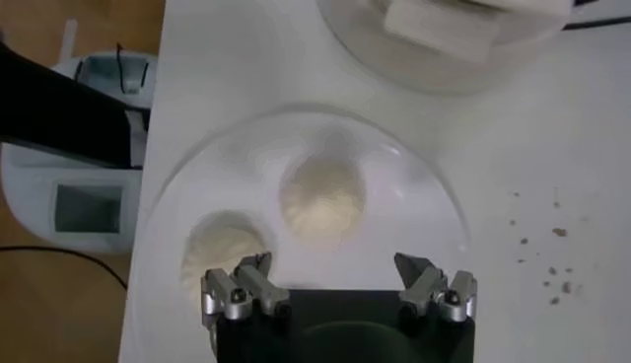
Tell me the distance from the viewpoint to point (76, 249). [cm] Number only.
85.7
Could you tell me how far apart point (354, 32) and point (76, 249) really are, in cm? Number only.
91.2
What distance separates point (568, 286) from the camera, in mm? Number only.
331
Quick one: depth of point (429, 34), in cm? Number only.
23.5
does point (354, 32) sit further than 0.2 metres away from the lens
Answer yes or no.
Yes
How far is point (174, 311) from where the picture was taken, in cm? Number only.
30.3
